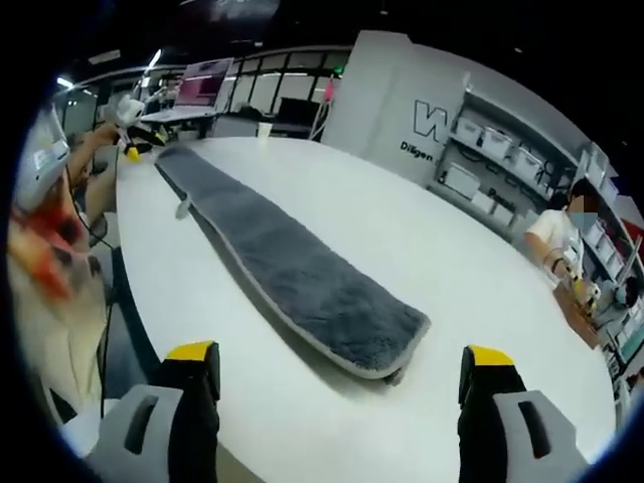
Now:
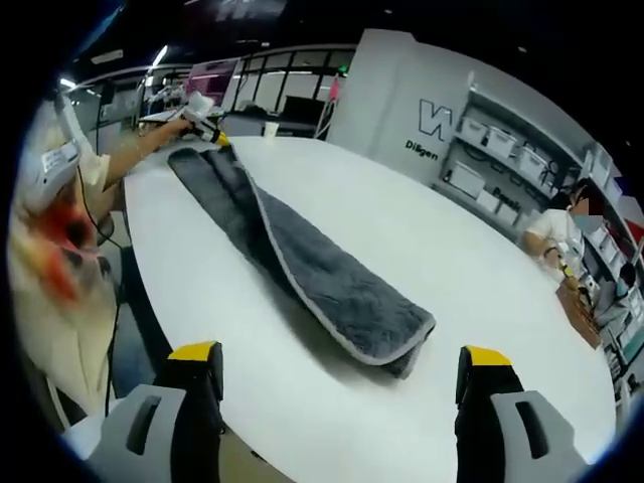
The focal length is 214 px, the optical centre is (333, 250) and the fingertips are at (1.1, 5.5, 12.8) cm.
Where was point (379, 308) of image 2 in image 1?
[372, 311]
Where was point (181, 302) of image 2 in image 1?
[167, 305]
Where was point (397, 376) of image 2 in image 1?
[389, 382]
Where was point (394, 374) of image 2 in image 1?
[388, 380]
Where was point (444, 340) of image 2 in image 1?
[443, 342]
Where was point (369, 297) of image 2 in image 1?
[361, 300]
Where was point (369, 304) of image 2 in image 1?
[362, 308]
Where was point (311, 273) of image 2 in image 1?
[300, 275]
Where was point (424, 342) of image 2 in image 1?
[417, 345]
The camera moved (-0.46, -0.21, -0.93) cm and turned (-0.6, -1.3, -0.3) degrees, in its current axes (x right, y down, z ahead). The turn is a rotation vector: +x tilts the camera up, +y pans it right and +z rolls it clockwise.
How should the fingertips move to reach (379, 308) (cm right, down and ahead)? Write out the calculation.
Same point in image 1: (372, 311)
Lens distortion: small
Without the rotation = (372, 311) rotated by (0.6, 1.3, 0.3) degrees = (377, 309)
Shift in x = 377 - 379 = -2 px, too small to triangulate
Estimated depth: about 20.5 cm
Right of the camera: about 4.6 cm
Down from the camera: about 5.8 cm
From the fingertips = (right, down, depth) - fingertips = (4.6, 5.8, 20.5) - (1.1, 5.5, 12.8) = (3.5, 0.3, 7.7) cm
If I closed now, would that point be between the fingertips? no
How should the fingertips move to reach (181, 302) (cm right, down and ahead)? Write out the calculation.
Same point in image 1: (167, 305)
Lens distortion: too large to triangulate
Estimated depth: about 17.1 cm
Right of the camera: about -15.3 cm
Down from the camera: about 5.2 cm
From the fingertips = (right, down, depth) - fingertips = (-15.3, 5.2, 17.1) - (1.1, 5.5, 12.8) = (-16.4, -0.3, 4.3) cm
If I closed now, would that point be between the fingertips? no
